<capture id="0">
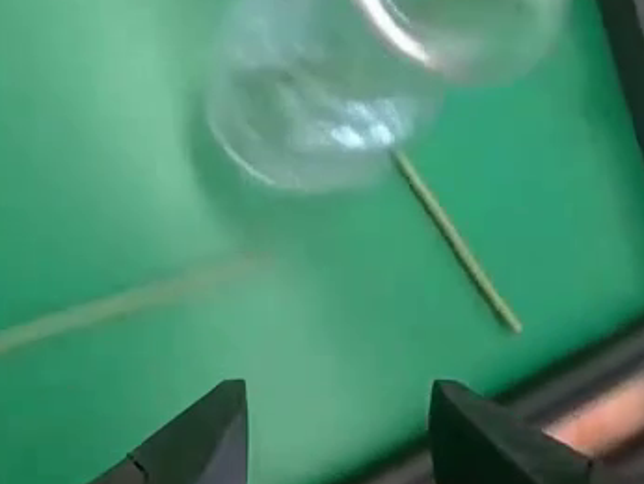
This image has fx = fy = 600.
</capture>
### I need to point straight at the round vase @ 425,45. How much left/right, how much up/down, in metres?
right by 0.049 m, then up by 0.070 m

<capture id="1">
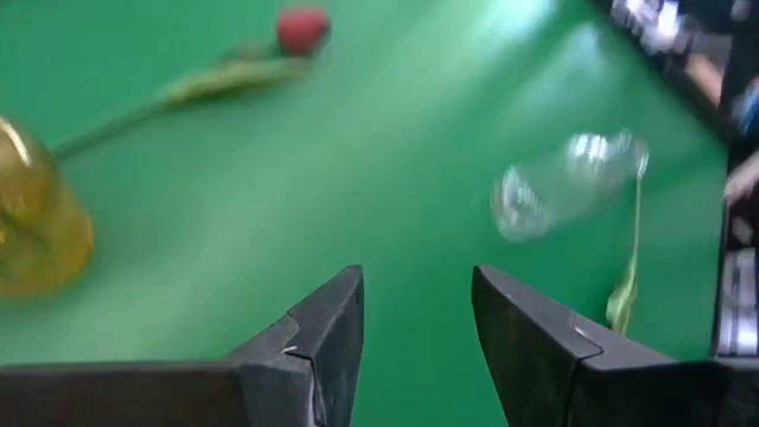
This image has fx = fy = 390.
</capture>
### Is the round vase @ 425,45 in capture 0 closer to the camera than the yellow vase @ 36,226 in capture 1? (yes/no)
no

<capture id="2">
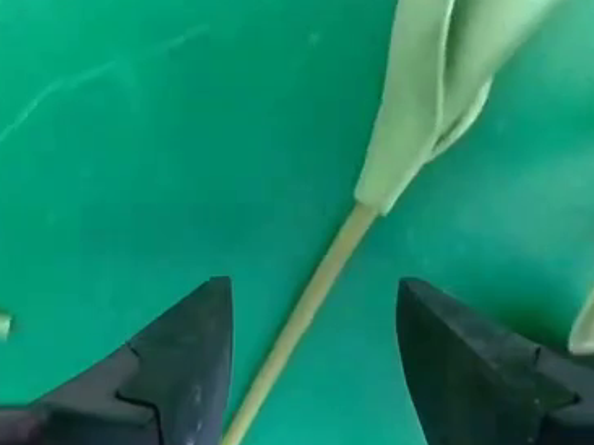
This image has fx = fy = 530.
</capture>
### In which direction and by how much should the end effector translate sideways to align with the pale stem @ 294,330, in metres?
left by 0.004 m

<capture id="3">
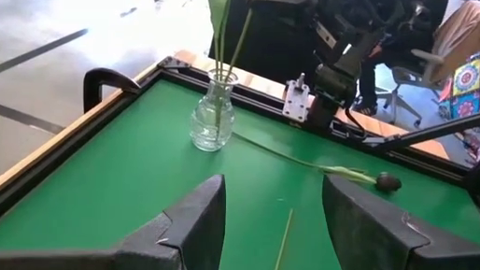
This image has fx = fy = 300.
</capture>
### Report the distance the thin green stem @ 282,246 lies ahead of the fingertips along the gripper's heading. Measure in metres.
0.241 m

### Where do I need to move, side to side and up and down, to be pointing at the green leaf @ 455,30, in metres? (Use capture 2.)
right by 0.019 m, then up by 0.054 m

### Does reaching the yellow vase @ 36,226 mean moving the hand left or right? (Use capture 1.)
left

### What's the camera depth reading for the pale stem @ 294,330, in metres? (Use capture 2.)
0.126 m

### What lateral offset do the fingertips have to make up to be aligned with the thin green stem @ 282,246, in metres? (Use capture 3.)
right by 0.038 m

